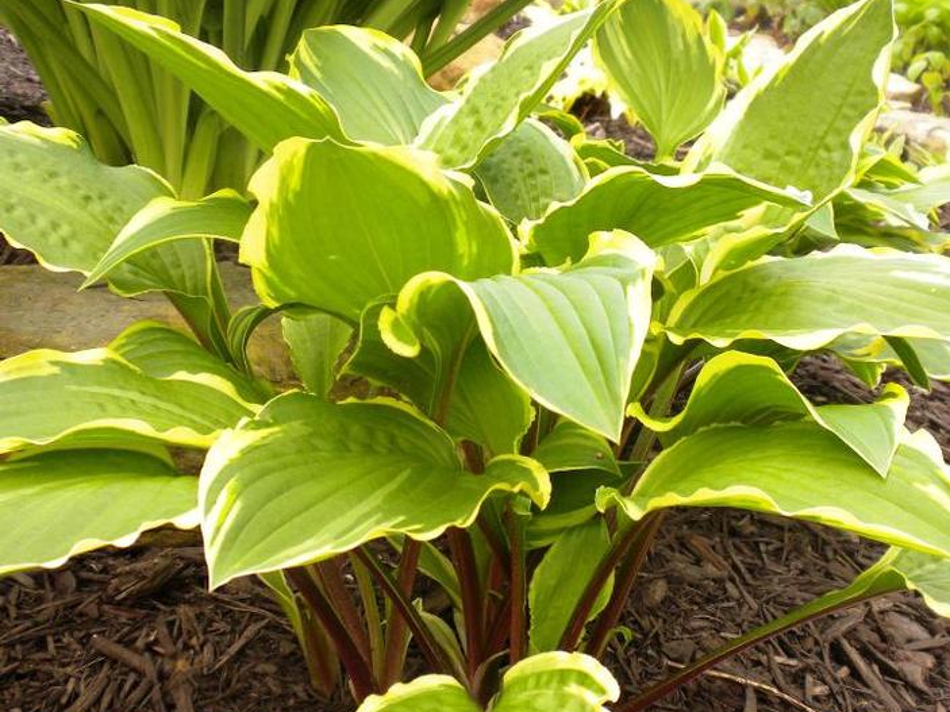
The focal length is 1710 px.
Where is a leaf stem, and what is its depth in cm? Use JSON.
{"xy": [756, 638], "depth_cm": 88.4}
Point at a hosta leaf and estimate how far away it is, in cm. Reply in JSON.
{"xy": [816, 485], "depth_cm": 75.0}
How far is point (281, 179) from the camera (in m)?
0.715
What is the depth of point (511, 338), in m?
0.677
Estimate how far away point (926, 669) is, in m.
1.042
